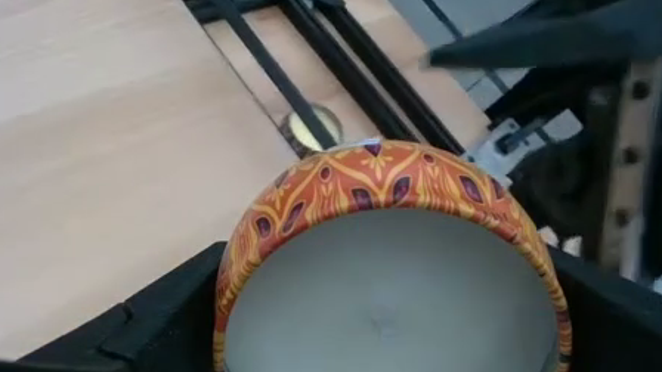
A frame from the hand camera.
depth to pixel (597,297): 77 mm
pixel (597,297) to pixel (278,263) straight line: 53 mm
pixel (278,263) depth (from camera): 83 mm
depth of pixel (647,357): 68 mm
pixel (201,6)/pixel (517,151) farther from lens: pixel (517,151)
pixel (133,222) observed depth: 231 mm
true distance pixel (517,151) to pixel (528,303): 553 mm
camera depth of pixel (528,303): 84 mm
